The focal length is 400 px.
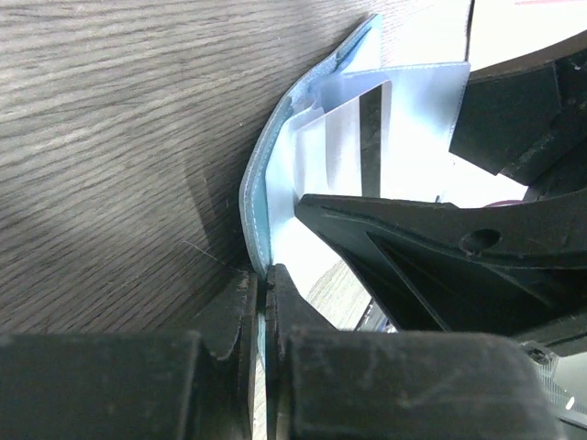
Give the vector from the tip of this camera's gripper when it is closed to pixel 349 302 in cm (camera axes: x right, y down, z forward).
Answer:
(5.5, 4.4, 15.3)

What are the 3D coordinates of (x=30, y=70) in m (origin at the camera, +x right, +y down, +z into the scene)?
(-0.047, -0.027, 0.068)

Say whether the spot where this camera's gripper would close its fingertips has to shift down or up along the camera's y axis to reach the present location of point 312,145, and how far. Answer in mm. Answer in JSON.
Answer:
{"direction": "up", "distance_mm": 48}

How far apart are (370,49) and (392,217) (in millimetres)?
119

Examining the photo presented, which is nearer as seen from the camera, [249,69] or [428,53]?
[249,69]

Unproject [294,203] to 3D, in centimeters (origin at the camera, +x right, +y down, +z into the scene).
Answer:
(0.0, -0.6, 15.4)

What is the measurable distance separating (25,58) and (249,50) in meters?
0.072

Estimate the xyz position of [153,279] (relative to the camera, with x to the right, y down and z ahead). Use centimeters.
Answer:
(-3.9, 1.6, 10.7)

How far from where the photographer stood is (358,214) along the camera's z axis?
0.136 metres

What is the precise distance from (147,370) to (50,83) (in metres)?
0.065

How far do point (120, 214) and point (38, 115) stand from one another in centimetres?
2.9

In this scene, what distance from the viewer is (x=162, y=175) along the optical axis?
0.335 feet

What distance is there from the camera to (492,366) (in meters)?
0.034

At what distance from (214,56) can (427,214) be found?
77 millimetres

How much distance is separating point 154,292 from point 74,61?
0.203 ft

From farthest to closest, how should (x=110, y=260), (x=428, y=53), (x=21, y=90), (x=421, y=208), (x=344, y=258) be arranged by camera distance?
(x=428, y=53) → (x=344, y=258) → (x=421, y=208) → (x=110, y=260) → (x=21, y=90)

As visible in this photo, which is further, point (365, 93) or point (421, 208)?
point (365, 93)

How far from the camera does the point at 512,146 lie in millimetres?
181

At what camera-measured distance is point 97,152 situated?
83 mm

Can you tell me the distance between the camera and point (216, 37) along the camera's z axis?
11.0 centimetres

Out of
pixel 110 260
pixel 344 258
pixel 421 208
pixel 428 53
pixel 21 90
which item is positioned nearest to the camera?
pixel 21 90

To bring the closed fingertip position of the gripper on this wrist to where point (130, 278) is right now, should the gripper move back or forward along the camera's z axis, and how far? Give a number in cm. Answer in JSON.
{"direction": "back", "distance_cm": 4.9}

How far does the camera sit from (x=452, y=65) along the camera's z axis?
0.170m

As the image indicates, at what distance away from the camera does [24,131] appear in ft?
0.225

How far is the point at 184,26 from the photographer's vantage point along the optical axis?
98 millimetres

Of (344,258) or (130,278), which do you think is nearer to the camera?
(130,278)

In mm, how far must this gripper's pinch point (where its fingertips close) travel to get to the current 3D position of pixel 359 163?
65
